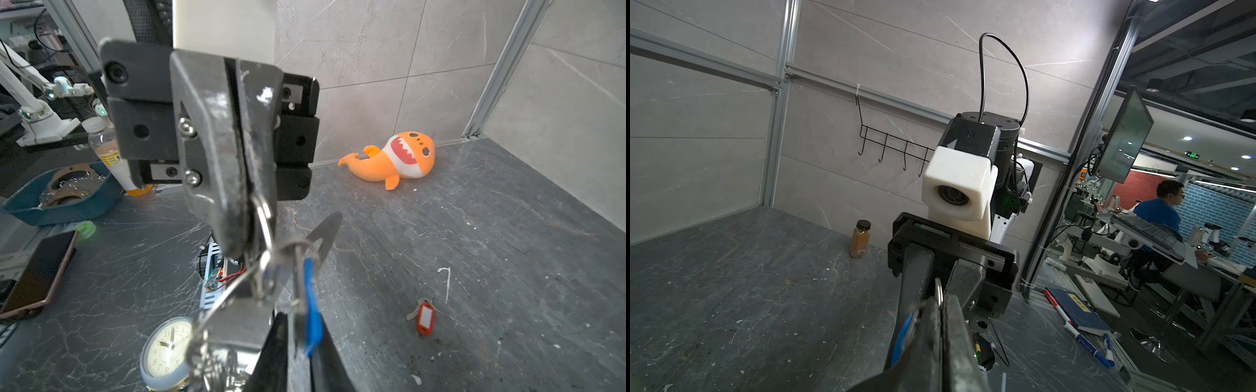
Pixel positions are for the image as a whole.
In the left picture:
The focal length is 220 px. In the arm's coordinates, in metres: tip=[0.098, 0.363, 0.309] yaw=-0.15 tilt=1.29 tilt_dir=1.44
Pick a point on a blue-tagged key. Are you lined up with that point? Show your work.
Blue-tagged key: pixel (311, 315)
Going straight down, the gripper lands at: (296, 322)
Error right in the picture ≈ 0.008 m
Error up in the picture ≈ -0.003 m
Picture right, in the arm's axes = (cos(yaw), sin(yaw)) = (cos(-0.15), sin(-0.15)) = (0.989, -0.149)
Picture up, in the arm's axes = (-sin(yaw), cos(yaw)) = (0.149, 0.989)
Move = error right × picture right + error up × picture up = 0.008 × (0.989, -0.149) + (-0.003) × (0.149, 0.989) = (0.007, -0.004) m
Target = tip + move = (0.098, 0.363) + (0.007, -0.004) = (0.105, 0.359) m
Length of the move = √(0.007² + (-0.004)²) = 0.008 m
Lined up (within 0.02 m)? 0.008 < 0.02, so yes
